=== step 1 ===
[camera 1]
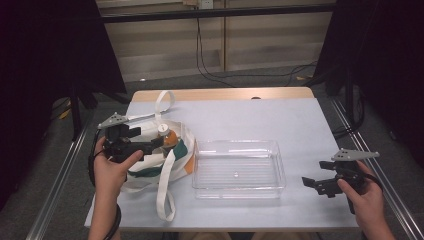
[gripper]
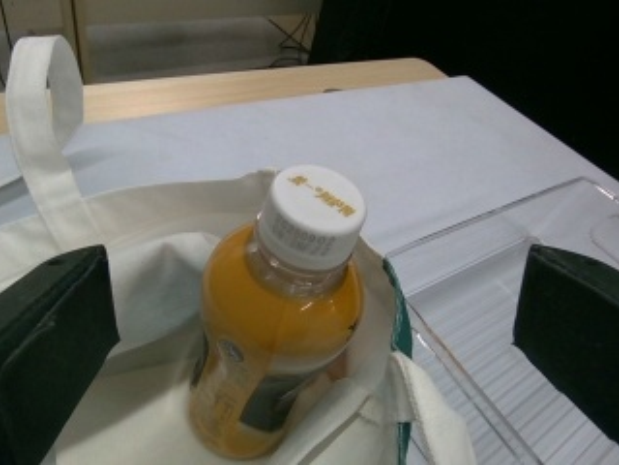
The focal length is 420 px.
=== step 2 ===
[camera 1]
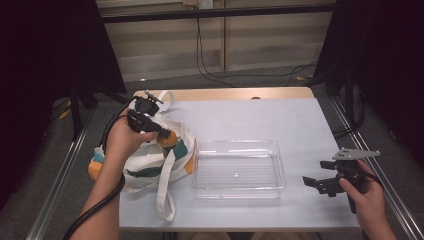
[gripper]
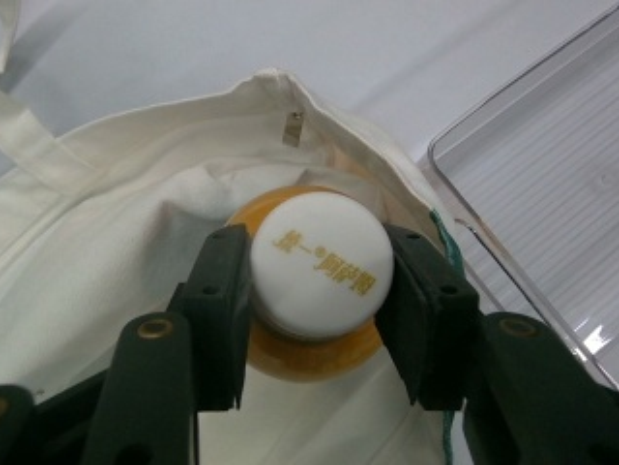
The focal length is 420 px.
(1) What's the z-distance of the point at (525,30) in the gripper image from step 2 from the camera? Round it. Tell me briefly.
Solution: 12 inches.
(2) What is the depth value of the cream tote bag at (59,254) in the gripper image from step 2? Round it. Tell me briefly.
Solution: Approximately 6 inches.
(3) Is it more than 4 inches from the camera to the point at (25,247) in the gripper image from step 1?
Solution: Yep
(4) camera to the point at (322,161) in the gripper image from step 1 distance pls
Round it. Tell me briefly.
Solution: It's 16 inches away.
